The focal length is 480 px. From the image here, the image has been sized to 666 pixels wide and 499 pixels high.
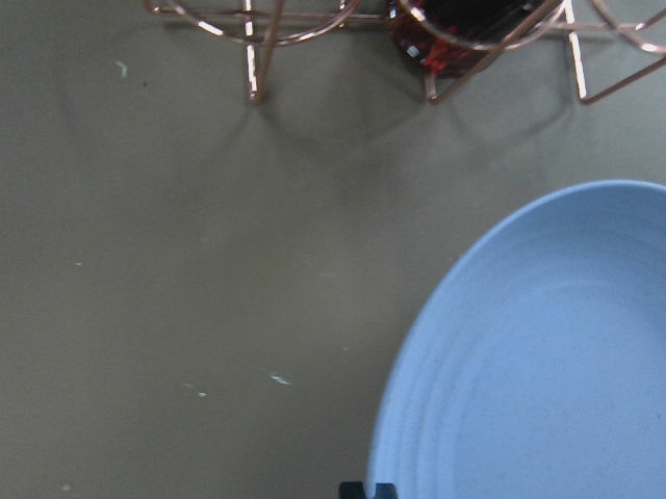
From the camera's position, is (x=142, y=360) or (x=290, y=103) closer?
(x=142, y=360)

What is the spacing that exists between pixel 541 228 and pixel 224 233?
0.441 feet

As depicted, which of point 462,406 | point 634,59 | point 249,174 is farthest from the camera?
point 634,59

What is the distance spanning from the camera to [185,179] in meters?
0.217

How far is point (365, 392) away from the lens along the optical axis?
228 mm

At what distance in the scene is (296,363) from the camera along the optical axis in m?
0.221

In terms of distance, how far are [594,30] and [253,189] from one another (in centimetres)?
21.7

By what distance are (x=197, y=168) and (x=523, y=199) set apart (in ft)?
0.549

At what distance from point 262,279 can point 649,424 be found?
7.08 inches

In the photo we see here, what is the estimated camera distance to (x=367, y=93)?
241 millimetres

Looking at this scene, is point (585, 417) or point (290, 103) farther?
point (290, 103)

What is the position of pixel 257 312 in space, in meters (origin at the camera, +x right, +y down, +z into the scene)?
(-0.034, 0.028, 0.220)

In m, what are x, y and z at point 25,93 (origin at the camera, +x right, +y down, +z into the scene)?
(-0.131, -0.068, 0.205)

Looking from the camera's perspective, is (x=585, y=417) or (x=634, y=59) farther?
(x=634, y=59)

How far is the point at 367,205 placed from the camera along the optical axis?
23.6 cm

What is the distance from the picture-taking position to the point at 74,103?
209mm

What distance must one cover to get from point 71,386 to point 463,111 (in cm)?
22.5

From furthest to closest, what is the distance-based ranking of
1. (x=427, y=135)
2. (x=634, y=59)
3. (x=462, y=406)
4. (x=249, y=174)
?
1. (x=634, y=59)
2. (x=427, y=135)
3. (x=249, y=174)
4. (x=462, y=406)

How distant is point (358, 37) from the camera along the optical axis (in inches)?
9.52

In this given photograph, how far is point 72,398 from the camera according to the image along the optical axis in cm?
20.0

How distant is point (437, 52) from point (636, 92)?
0.447ft

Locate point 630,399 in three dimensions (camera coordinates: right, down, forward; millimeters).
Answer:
(127, 64, 206)

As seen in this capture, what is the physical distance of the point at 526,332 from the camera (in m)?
0.199
